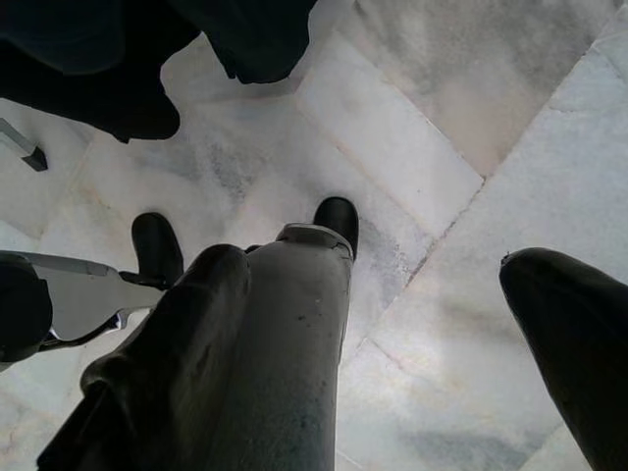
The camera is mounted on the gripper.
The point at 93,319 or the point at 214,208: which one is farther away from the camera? the point at 214,208
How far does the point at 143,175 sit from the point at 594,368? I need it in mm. 649 millimeters
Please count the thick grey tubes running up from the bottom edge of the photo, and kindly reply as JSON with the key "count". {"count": 1}
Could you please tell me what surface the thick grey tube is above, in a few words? Above the stone floor
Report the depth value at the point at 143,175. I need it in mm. 623 millimeters
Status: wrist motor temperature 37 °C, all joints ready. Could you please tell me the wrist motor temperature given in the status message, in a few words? 37 °C
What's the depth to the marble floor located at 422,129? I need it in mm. 572 millimeters
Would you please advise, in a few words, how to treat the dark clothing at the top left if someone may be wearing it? Keep clear; don't grab it
